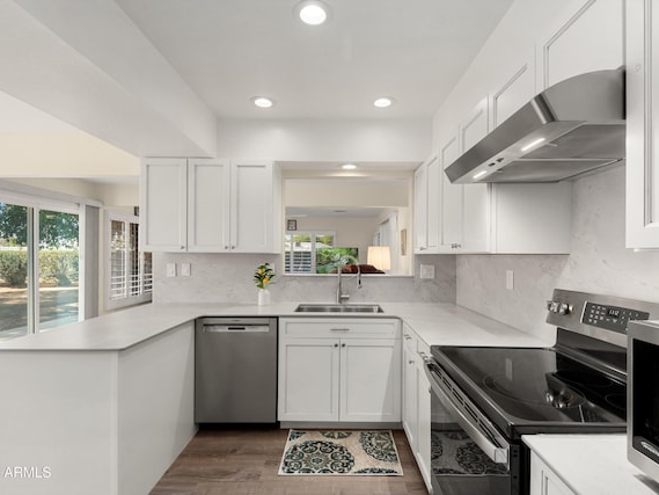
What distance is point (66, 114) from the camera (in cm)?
218

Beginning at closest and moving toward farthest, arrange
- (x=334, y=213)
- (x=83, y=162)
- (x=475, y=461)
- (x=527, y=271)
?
1. (x=475, y=461)
2. (x=527, y=271)
3. (x=83, y=162)
4. (x=334, y=213)

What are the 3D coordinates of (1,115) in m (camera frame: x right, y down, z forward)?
(-2.71, -1.09, 3.26)

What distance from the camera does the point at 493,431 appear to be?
1.08 m

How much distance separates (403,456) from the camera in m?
2.48

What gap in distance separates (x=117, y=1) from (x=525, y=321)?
259 centimetres

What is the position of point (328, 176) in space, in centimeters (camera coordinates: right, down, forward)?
(-1, -67, 366)

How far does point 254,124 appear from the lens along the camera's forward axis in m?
3.25

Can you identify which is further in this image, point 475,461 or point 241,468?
point 241,468

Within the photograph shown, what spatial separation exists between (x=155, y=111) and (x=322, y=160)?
1.40m

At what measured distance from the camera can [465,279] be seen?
3201 mm

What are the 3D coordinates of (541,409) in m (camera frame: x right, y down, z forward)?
(0.63, 0.48, 1.13)

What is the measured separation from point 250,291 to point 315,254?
17.7 feet

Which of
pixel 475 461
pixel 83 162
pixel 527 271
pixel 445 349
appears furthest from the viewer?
pixel 83 162

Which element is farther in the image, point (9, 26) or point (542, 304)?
point (542, 304)

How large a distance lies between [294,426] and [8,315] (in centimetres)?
387

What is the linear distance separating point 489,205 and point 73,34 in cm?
188

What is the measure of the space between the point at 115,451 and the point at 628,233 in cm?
213

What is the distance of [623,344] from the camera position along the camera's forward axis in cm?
137

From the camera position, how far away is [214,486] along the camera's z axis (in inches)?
86.0

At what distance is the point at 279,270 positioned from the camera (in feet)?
11.5

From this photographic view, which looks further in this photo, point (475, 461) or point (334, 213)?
point (334, 213)

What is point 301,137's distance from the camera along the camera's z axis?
3.25 meters
